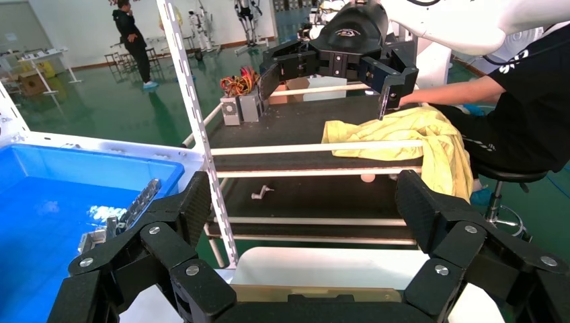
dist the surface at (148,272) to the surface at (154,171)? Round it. 0.5 m
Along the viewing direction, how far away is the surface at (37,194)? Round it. 0.6 m
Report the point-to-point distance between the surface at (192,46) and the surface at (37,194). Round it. 6.2 m
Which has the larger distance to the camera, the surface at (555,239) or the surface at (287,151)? the surface at (555,239)
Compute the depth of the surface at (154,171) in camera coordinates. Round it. 0.6 m
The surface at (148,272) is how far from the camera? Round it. 0.1 m
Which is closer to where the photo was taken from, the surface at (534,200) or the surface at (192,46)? the surface at (534,200)
